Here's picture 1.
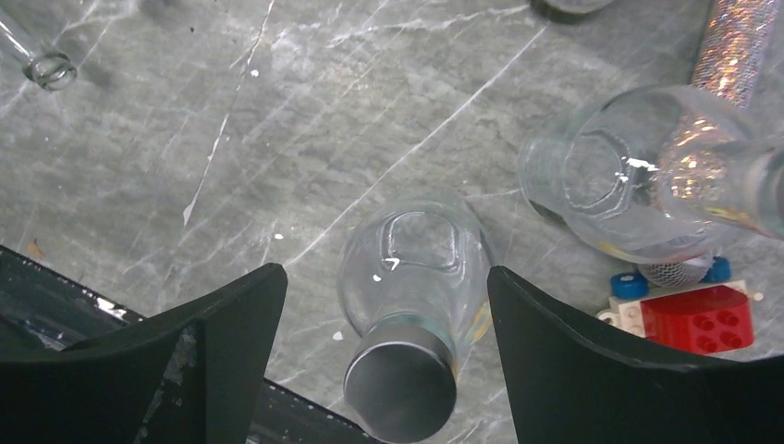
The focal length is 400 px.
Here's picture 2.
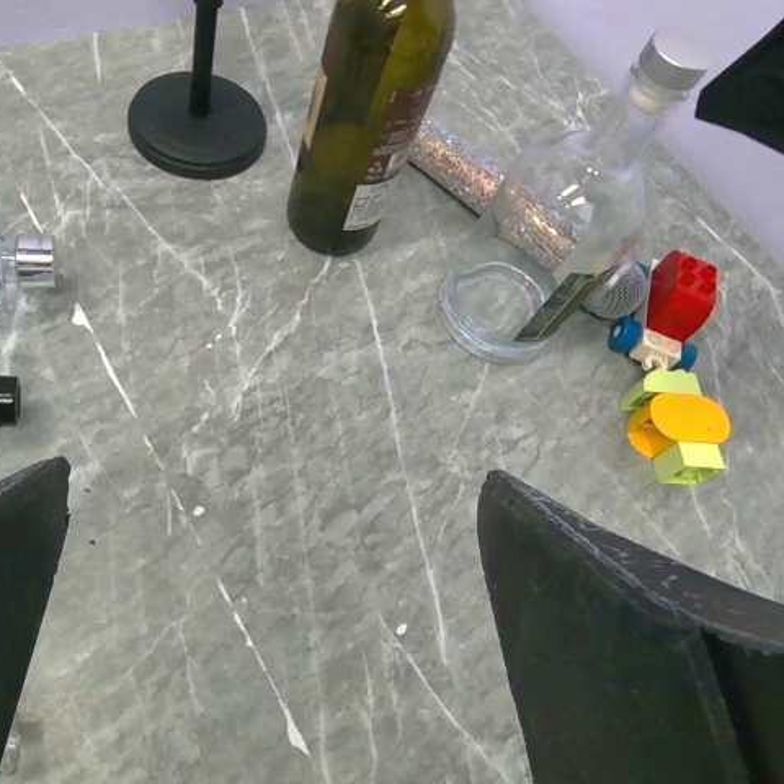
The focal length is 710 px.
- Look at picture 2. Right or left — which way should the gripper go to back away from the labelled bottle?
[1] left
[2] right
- 1
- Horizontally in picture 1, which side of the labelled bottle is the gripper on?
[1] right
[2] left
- 2
